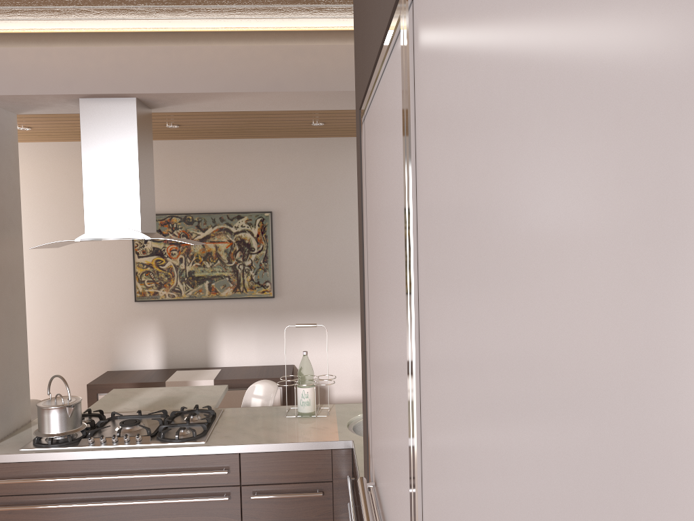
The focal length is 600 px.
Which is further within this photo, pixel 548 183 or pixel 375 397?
pixel 375 397

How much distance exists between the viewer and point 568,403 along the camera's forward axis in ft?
0.78

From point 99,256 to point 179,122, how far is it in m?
1.64

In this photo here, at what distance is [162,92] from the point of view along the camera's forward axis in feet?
8.51

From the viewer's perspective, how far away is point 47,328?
5.50m

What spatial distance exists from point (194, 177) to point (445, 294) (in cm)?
531

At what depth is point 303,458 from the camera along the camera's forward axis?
2613 mm

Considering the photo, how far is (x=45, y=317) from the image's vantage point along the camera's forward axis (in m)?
5.50

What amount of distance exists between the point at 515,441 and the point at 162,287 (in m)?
5.51

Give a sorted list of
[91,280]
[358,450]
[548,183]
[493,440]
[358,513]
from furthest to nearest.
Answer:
[91,280]
[358,450]
[358,513]
[493,440]
[548,183]

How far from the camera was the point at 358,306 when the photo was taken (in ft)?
18.5

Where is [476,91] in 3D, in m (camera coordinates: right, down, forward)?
(0.08, -0.10, 0.36)

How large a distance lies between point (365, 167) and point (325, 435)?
1798mm

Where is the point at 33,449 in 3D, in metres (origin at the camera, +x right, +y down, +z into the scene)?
(-1.35, 0.81, 2.59)

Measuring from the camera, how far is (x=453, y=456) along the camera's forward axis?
0.45 metres

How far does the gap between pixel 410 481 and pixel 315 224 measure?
16.4ft

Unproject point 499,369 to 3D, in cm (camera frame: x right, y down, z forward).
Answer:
(8, 6, 33)

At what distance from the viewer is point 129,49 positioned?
2.58 meters

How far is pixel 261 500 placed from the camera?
2612 mm

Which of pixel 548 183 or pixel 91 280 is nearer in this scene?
pixel 548 183

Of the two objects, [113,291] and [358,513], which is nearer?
[358,513]

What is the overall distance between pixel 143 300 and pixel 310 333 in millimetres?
1558

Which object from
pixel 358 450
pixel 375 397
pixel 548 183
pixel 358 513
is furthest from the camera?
pixel 358 450
